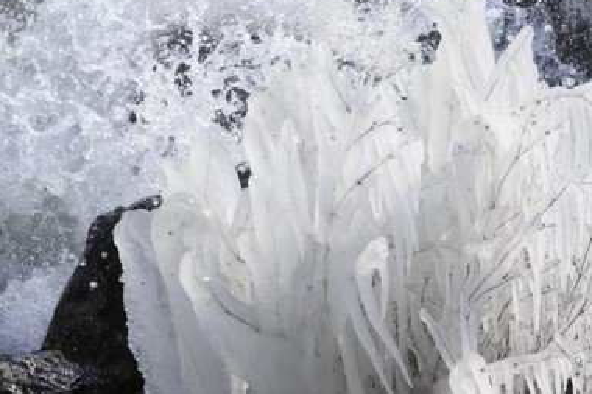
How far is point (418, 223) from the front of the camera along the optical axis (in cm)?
290

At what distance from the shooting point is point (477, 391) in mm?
2547

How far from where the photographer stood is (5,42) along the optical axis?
7582mm

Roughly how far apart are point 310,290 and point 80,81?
14.7ft

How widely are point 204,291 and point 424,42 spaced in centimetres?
418

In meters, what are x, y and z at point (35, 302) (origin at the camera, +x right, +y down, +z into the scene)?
(-1.15, 0.47, 5.73)

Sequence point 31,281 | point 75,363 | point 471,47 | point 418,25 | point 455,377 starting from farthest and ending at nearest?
point 418,25 > point 31,281 > point 75,363 > point 471,47 > point 455,377

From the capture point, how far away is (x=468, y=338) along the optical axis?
2716 millimetres

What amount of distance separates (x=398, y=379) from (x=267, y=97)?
0.70 m

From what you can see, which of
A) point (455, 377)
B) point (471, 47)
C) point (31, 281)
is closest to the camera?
point (455, 377)

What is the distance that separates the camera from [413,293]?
9.48 feet

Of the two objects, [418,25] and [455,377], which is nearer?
[455,377]

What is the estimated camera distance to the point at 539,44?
664cm

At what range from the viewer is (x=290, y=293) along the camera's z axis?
109 inches

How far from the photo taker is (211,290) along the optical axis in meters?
2.73

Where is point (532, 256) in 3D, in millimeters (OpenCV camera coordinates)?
(539, 135, 2916)

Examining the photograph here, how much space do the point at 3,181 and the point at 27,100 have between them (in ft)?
2.09

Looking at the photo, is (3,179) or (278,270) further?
(3,179)

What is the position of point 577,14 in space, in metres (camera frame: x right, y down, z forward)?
(1.47, -0.95, 6.66)

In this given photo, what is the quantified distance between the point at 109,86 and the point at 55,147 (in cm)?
54

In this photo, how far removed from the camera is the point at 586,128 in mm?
3069

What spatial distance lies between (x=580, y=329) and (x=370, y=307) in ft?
1.91

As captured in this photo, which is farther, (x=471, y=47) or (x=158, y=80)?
(x=158, y=80)
